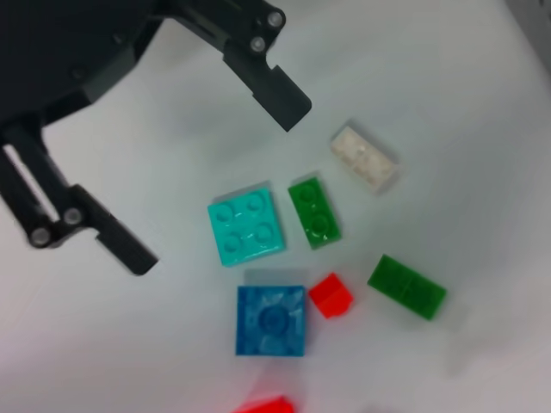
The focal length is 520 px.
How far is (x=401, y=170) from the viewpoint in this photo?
25.6 centimetres

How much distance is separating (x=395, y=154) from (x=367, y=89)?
0.122 ft

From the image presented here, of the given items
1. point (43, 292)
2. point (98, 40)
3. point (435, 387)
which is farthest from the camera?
point (43, 292)

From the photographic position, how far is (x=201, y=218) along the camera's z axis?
10.46 inches

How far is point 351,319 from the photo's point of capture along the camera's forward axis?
0.245 metres

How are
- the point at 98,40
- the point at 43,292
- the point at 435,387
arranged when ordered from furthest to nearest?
the point at 43,292 → the point at 435,387 → the point at 98,40

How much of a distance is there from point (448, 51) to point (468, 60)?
0.011 meters

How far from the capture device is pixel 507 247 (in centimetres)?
24.2

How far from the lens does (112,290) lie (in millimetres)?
264

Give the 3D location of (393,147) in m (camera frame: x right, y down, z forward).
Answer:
(0.056, -0.031, 0.259)

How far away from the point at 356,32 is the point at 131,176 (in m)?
0.140

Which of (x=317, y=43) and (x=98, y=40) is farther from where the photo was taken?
(x=317, y=43)

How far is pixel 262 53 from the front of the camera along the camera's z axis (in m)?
0.159

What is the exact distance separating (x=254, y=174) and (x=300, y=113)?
98 mm

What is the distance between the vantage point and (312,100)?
0.270 m

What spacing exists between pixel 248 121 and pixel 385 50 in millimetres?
79

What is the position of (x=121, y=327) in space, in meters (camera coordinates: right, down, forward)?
(-0.079, 0.059, 0.259)

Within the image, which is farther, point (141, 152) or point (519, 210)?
point (141, 152)

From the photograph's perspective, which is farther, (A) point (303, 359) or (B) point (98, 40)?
(A) point (303, 359)

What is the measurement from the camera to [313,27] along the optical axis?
278 millimetres

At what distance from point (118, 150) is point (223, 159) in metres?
0.058

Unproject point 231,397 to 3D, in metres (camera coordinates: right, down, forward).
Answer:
(-0.023, 0.088, 0.245)

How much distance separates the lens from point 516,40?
25.9cm
